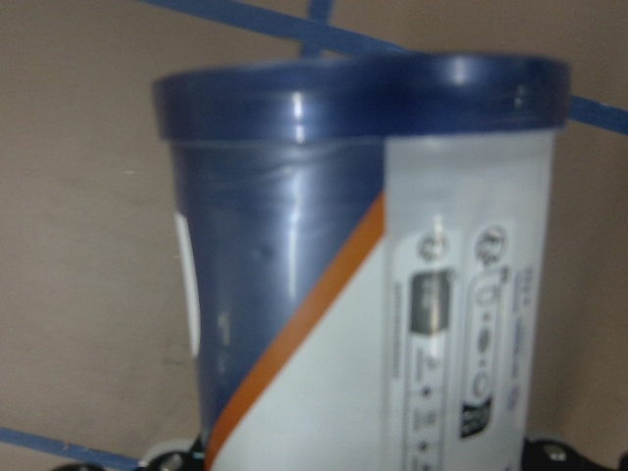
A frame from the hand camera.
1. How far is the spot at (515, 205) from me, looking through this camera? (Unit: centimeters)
11.6 centimeters from the camera.
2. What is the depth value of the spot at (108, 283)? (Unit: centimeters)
Somewhere near 22.1 centimeters.
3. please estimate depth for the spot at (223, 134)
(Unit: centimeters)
Looks like 10.5 centimeters.
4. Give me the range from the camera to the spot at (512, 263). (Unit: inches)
Roughly 4.6 inches.
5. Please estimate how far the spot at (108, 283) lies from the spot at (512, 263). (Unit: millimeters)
roughly 184 millimeters
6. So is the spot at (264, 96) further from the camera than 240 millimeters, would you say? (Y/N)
N
